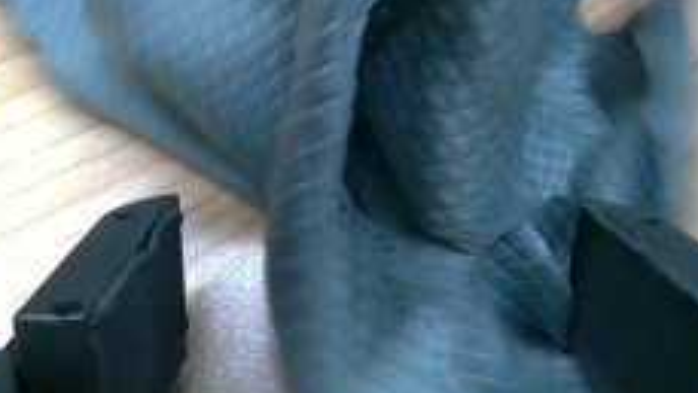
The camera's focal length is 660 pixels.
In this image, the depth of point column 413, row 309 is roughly 8.9 centimetres.
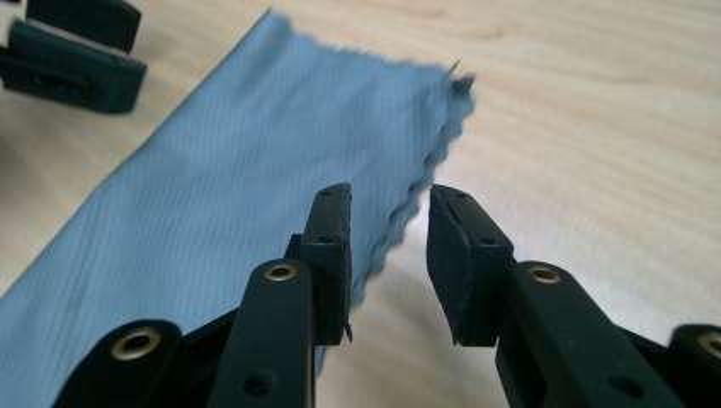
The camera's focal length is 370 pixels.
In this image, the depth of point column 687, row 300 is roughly 11.7 centimetres.
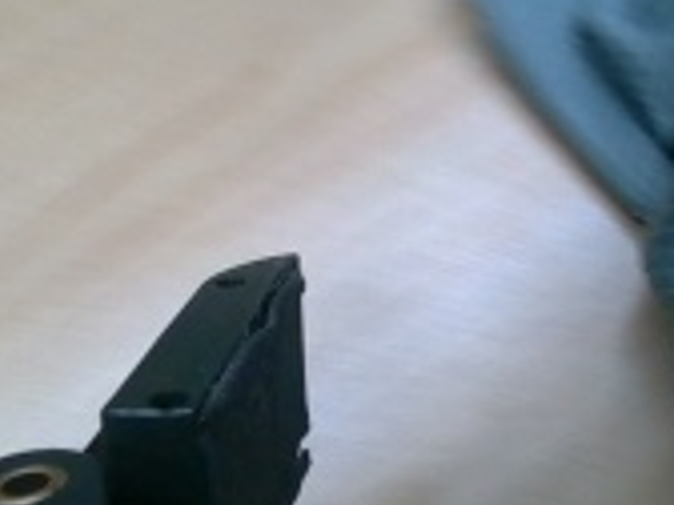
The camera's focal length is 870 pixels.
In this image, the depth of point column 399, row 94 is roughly 15.8 centimetres.
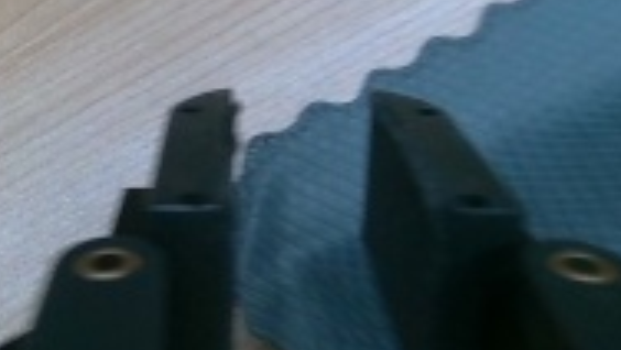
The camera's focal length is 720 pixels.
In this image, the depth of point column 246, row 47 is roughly 14.6 centimetres.
